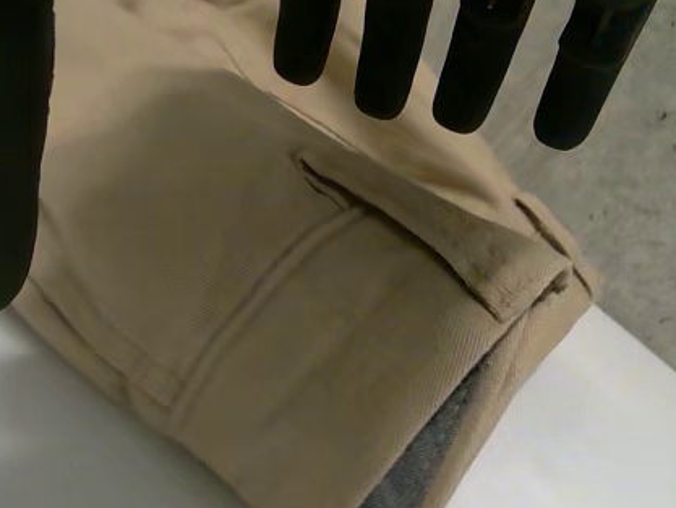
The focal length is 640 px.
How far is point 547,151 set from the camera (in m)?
0.58

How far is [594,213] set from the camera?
569mm

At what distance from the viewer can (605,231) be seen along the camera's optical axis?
1.855 feet

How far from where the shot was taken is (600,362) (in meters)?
0.46

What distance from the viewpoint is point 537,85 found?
58.5cm

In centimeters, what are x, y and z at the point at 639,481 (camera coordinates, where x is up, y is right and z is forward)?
(-11.9, 15.8, 34.0)

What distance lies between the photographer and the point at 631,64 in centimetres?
54.8

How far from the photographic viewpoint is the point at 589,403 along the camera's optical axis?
0.39m

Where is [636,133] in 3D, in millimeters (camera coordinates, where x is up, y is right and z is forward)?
(100, 248, 549)

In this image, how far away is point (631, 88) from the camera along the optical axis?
549 mm

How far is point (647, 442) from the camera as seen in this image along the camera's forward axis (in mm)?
390

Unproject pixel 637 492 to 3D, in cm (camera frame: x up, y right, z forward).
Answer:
(-12.1, 15.2, 32.9)

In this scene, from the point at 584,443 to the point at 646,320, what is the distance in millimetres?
251

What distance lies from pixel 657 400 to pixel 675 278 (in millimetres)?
128
